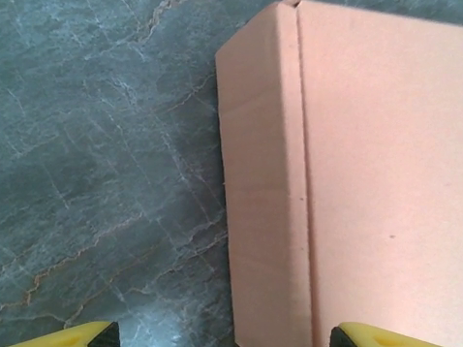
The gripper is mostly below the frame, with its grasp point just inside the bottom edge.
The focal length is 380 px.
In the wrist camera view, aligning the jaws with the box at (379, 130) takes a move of 4cm to the right and 4cm up.
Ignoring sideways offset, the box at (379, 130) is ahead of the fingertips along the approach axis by 3cm.
